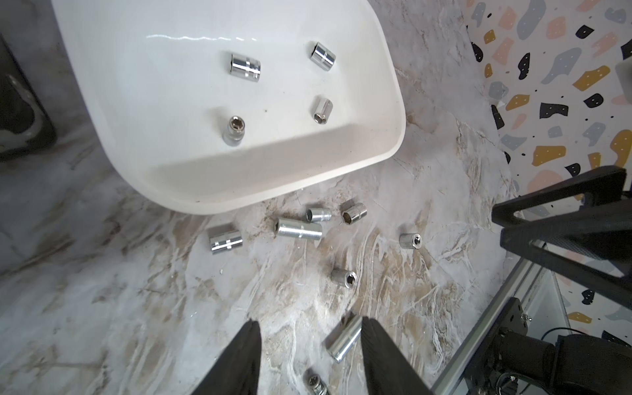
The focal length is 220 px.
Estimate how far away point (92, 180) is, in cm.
16.0
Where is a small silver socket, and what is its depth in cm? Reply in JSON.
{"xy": [317, 214], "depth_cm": 22.9}
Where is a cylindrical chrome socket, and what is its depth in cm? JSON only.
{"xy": [293, 228], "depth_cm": 21.4}
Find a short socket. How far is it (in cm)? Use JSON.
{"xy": [326, 106], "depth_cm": 24.3}
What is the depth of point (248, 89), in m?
0.219
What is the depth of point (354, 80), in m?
0.264
